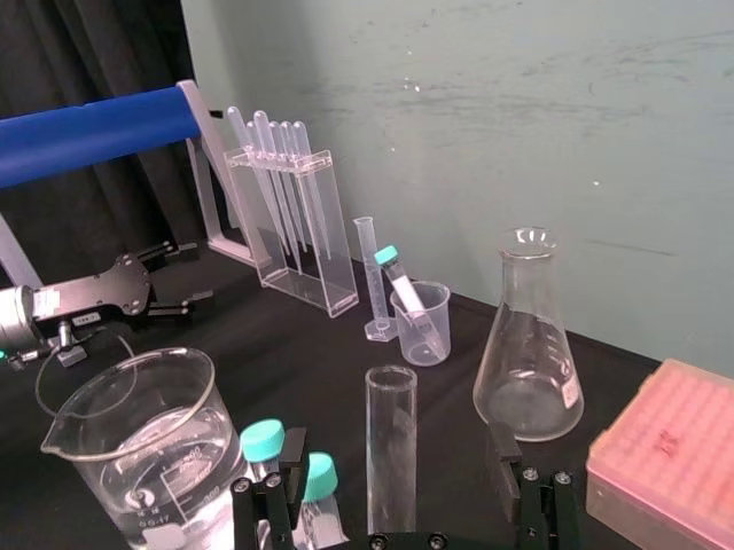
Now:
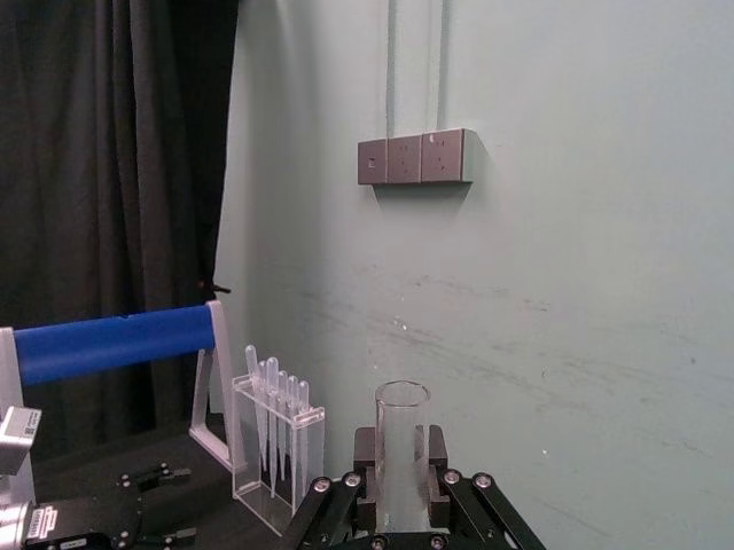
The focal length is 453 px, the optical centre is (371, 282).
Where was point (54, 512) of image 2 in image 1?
[56, 293]
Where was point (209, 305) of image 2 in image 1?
[180, 85]
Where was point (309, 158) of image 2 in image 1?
out of view
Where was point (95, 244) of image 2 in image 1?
[51, 73]
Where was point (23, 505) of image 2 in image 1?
[17, 289]
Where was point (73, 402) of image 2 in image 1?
[98, 253]
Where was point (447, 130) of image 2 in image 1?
out of view
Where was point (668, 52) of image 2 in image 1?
out of view
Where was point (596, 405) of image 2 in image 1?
[661, 102]
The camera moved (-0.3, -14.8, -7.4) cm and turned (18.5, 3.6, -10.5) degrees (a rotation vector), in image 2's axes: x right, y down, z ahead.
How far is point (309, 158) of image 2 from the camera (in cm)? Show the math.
Match in image 1: out of view, so can't triangulate
Depth ≈ 111.0 cm
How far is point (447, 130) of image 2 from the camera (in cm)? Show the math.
Match in image 1: out of view, so can't triangulate
Depth ≈ 79.2 cm
